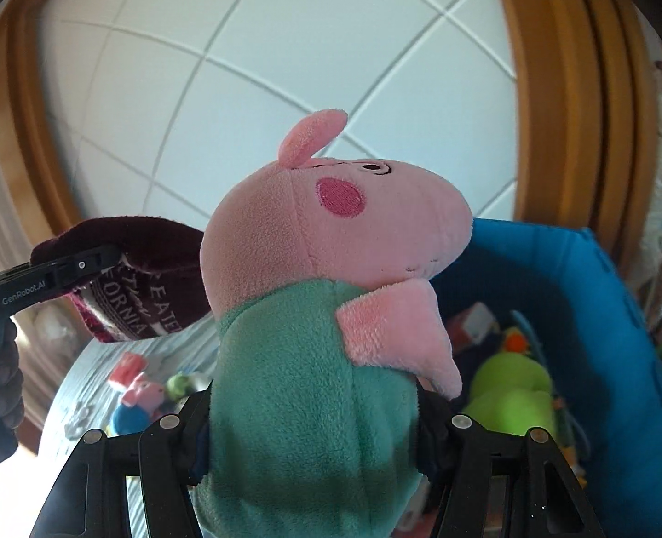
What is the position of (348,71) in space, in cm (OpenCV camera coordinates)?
(4.3, -43.5, 51.6)

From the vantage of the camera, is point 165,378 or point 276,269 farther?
point 165,378

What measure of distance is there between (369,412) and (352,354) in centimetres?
1.7

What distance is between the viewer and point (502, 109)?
0.52m

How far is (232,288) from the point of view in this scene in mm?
89

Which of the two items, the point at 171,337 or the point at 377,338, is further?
the point at 171,337

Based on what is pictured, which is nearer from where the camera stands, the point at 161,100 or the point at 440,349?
the point at 440,349

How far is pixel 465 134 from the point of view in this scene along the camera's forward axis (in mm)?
570

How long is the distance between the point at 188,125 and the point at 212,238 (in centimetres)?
67.5

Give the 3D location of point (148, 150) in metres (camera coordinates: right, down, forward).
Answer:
(-0.486, -0.332, 0.607)

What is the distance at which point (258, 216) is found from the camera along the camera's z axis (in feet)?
0.30

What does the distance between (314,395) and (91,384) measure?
100.2cm

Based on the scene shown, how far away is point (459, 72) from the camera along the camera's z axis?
489mm

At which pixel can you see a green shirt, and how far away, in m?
[312, 345], 0.075 m

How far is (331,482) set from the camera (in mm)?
59

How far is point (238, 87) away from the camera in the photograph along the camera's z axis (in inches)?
21.10

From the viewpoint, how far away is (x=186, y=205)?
0.70 meters

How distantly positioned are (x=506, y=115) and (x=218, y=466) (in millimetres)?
785
